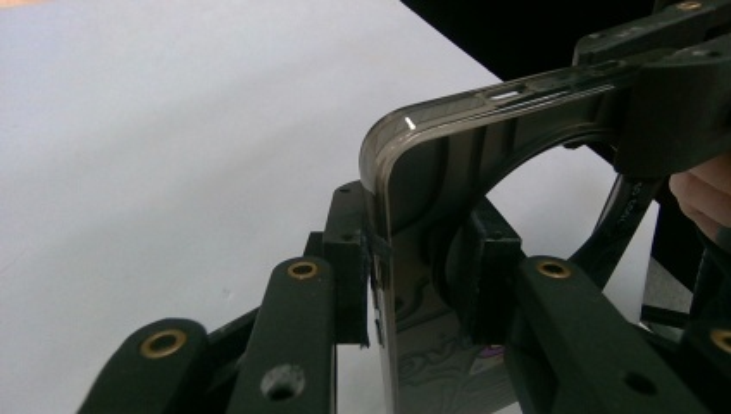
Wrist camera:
What is the Euclidean distance between point (99, 244) and point (273, 131) in cm?
=> 13.4 cm
Say whether point (302, 276) sits closer to the lens than point (200, 21) does. Yes or no?
=> yes
please estimate depth for point (273, 131)
In cm, please.
=> 28.1 cm
Depth of point (99, 244) from the viewer in cm?
=> 19.6 cm
Depth of point (52, 280) minus depth of point (523, 349) in cm?
=> 10.9 cm
distance camera point (212, 375)
In cm, please.
=> 6.1 cm
